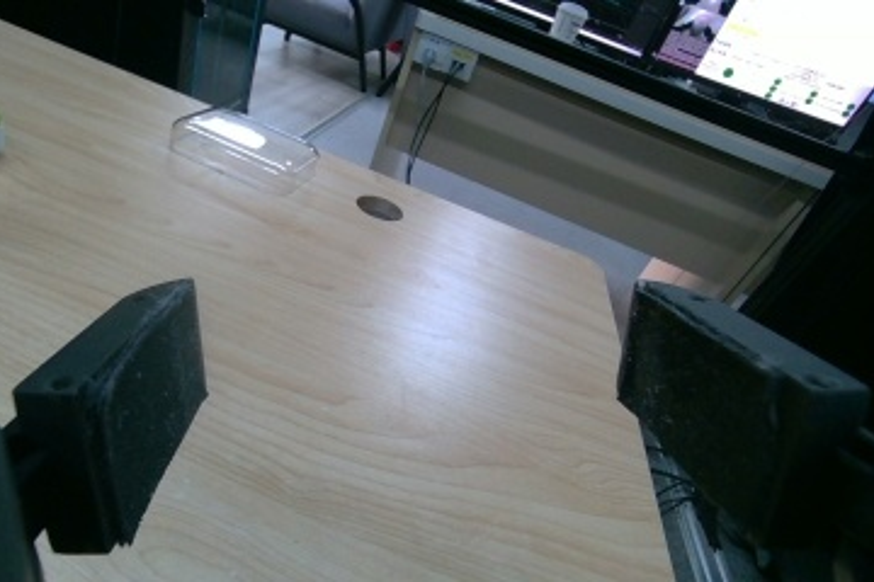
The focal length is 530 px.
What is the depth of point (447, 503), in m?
0.289
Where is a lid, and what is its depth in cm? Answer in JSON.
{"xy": [246, 146], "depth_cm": 50.4}
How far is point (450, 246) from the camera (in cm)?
53.3
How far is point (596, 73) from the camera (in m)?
1.220
